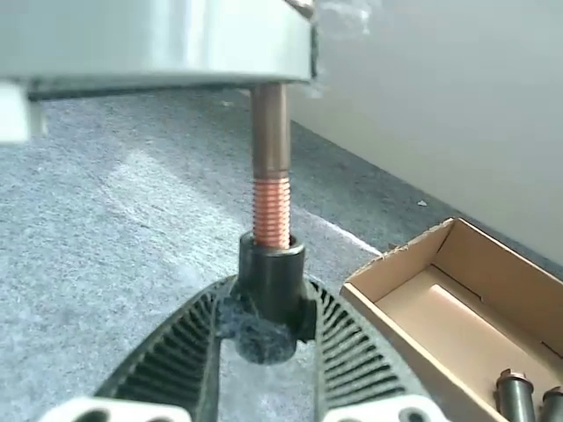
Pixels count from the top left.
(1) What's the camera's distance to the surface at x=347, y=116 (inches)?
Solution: 20.3 in
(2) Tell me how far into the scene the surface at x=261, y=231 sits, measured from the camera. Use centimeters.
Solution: 10.2 cm
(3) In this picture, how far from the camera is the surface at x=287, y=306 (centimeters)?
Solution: 10.5 cm
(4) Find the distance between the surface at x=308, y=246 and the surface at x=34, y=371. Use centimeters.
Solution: 20.7 cm
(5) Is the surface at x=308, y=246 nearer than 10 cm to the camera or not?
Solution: nope
